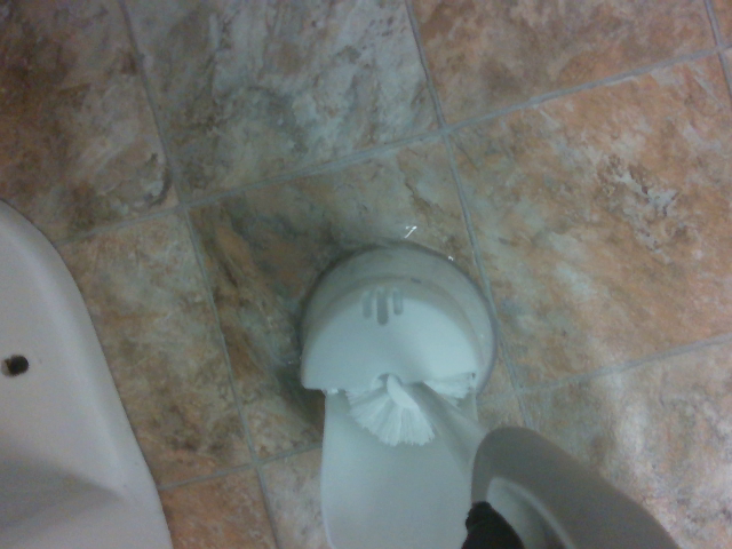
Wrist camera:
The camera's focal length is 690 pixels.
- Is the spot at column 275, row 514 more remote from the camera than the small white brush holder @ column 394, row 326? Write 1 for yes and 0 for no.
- 1
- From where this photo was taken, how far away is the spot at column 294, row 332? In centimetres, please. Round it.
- The range from the camera to the spot at column 294, row 332 is 51 cm.
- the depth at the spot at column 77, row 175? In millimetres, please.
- The depth of the spot at column 77, row 175 is 517 mm.
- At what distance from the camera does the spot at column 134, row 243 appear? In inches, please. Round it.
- The spot at column 134, row 243 appears at a camera distance of 20 in.
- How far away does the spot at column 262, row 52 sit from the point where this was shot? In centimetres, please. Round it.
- Seen from the camera, the spot at column 262, row 52 lies at a depth of 51 cm.
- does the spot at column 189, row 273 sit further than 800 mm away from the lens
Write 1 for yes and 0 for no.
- 0
